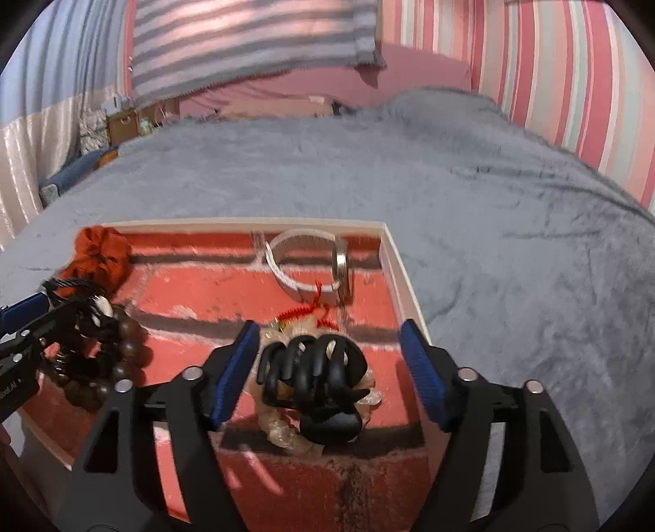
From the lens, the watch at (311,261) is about 23 centimeters away.
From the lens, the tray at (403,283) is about 18 centimeters away.
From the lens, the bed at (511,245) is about 26 centimeters away.
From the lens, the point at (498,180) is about 41 centimeters away.
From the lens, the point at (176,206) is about 32 centimeters away.
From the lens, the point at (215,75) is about 116 centimeters away.
